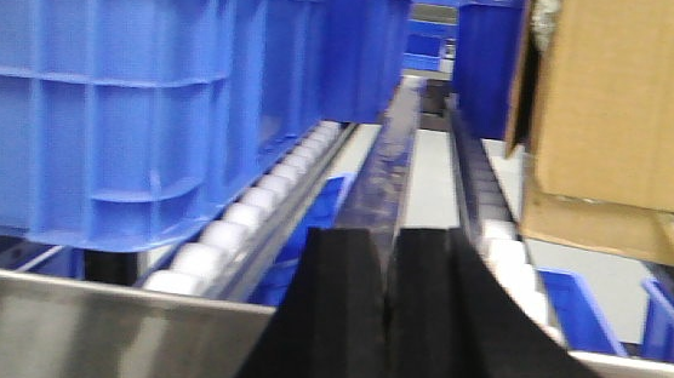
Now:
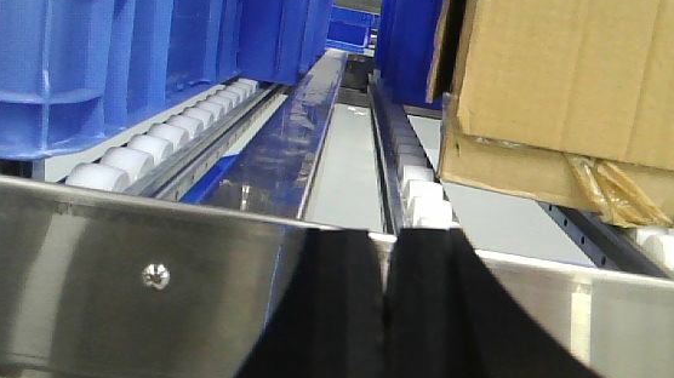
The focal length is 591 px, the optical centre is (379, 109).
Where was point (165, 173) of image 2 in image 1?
[258, 242]
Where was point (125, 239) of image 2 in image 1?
[231, 340]
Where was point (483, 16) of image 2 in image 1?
[557, 77]
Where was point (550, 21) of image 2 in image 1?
[629, 79]
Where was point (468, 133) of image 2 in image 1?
[548, 192]
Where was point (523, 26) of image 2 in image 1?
[599, 85]
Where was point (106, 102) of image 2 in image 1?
[206, 185]
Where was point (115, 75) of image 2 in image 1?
[214, 158]
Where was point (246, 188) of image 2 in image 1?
hidden
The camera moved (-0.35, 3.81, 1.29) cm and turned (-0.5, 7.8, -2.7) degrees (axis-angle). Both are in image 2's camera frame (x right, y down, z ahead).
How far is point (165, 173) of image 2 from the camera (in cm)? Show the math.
In image 1: (258, 242)
Lens distortion: small
Corrected for the turn = (258, 242) rotated by (0.5, -7.8, 2.7) degrees = (165, 234)
Parallax in y = 234 − 173 = 61 px
Pixels from centre = 234 − 109 = 125 px
Depth = (focal length × move down − pixels from centre × move ahead) ÷ parallax = (591 × 3.81 − 125 × 1.29) ÷ 61 = (2251.71 − 161.25) ÷ 61 = 2090.46 ÷ 61 = 34.3 cm
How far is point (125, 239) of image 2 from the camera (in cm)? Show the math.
In image 1: (231, 340)
Lens distortion: small
Corrected for the turn = (231, 340) rotated by (0.5, -7.8, 2.7) degrees = (131, 335)
Parallax in y = 335 − 239 = 96 px
Pixels from centre = 335 − 109 = 226 px
Depth = (focal length × move down − pixels from centre × move ahead) ÷ parallax = (591 × 3.81 − 226 × 1.29) ÷ 96 = (2251.71 − 291.54) ÷ 96 = 1960.17 ÷ 96 = 20.4 cm
